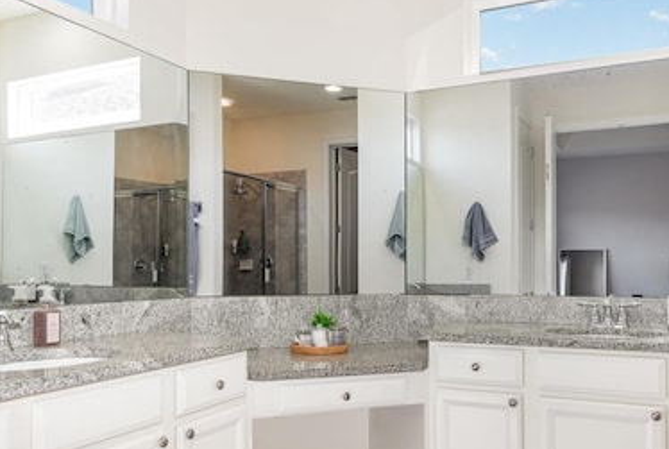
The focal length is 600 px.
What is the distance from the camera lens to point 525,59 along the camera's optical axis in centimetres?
290

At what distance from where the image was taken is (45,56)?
7.19ft

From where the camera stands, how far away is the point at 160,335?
2400 millimetres

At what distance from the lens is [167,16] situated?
106 inches

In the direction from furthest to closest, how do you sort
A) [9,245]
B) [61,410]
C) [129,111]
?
[129,111] > [9,245] > [61,410]

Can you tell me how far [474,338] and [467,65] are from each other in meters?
1.40

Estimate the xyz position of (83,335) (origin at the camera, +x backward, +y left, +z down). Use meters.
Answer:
(-2.22, 0.92, 0.41)

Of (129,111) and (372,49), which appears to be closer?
(129,111)

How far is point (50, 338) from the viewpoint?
2.02 meters

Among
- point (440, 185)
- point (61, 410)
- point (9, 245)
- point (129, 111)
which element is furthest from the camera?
point (440, 185)

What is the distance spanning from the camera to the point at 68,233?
2259 mm

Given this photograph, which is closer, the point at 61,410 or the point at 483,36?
the point at 61,410

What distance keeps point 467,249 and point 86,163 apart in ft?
5.56

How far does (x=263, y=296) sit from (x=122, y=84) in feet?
3.44

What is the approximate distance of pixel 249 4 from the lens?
2869mm

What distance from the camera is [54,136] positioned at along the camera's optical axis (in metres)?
2.22

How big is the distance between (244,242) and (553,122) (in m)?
1.51

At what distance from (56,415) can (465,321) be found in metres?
1.88

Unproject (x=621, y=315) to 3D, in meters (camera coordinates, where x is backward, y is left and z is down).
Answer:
(-2.48, -1.22, 0.39)

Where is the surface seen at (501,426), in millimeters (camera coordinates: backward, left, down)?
(-2212, -639, 771)

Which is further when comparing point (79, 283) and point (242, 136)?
point (242, 136)

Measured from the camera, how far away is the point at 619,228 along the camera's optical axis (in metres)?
2.61

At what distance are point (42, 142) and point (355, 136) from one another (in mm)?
1365
